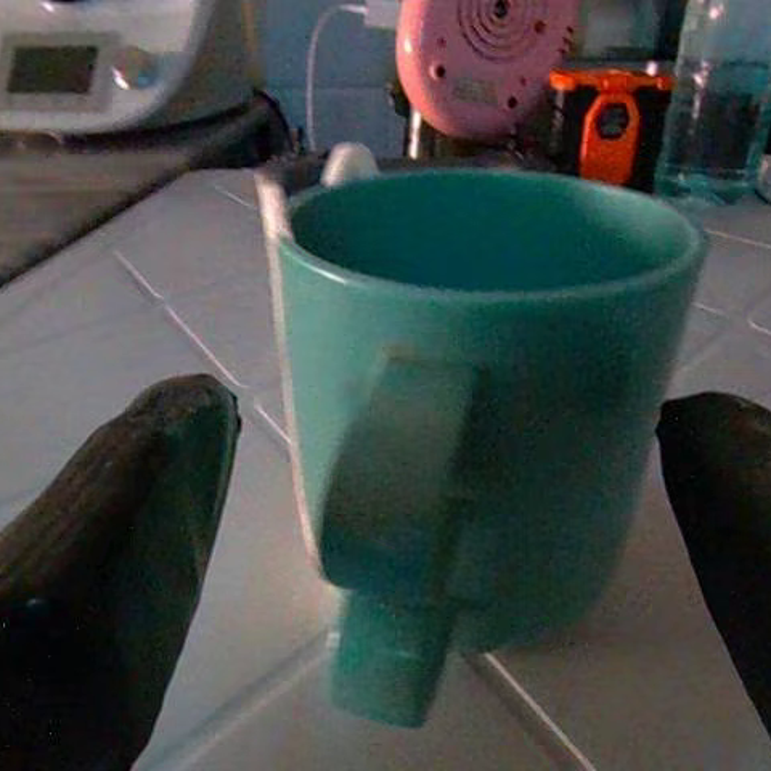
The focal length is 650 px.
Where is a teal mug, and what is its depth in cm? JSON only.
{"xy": [482, 322], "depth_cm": 9.2}
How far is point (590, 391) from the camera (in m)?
0.10
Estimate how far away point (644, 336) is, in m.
0.10
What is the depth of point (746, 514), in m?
0.07
